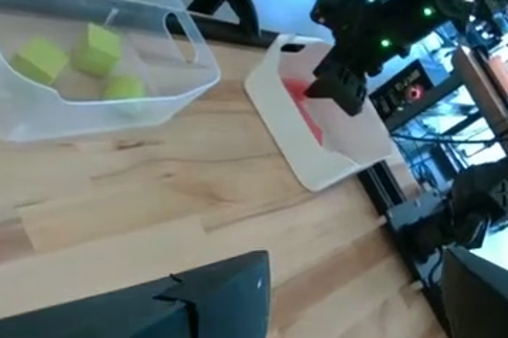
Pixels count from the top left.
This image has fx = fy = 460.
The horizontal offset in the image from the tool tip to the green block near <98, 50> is 20 cm left.
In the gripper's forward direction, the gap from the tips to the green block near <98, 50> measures 33 cm.
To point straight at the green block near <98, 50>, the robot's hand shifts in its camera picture up.
